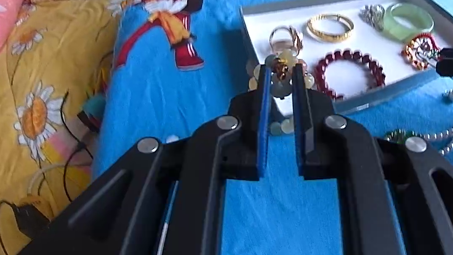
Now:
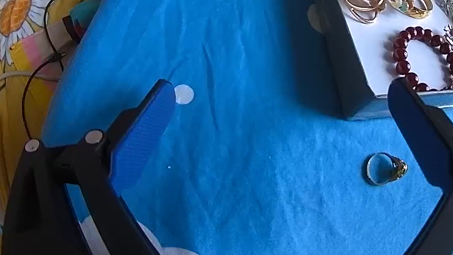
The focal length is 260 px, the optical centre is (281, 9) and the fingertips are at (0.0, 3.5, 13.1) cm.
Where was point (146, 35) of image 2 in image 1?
[142, 111]
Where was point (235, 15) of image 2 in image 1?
[195, 83]
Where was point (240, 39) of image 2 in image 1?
[200, 97]
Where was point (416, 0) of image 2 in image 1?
[338, 26]
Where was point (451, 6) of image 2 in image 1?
[376, 18]
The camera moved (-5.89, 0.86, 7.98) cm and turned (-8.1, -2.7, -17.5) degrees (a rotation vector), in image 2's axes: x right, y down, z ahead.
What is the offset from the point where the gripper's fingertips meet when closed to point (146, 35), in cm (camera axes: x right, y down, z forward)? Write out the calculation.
Match in image 1: (142, 111)
Lens distortion: too large to triangulate
Depth by eye ≈ 15.2 cm
Right of the camera ≈ -8.8 cm
Down from the camera ≈ 1.7 cm
From the fingertips = (right, down, depth) - fingertips = (-8.8, 1.7, 15.2) - (0.0, 3.5, 13.1) = (-8.8, -1.8, 2.1) cm
Would the fingertips close on that exact spot? no
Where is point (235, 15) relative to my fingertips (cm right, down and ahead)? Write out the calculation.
Match in image 1: (195, 83)
Lens distortion: too large to triangulate
Depth by eye ≈ 18.6 cm
Right of the camera = (x - centre x) · depth / focal length = (235 - 281) · 18.6 / 260 = -3.3 cm
Down from the camera = (y - centre y) · depth / focal length = (15 - 9) · 18.6 / 260 = 0.4 cm
From the fingertips = (right, down, depth) - fingertips = (-3.3, 0.4, 18.6) - (0.0, 3.5, 13.1) = (-3.3, -3.1, 5.5) cm
Would the fingertips close on that exact spot? no
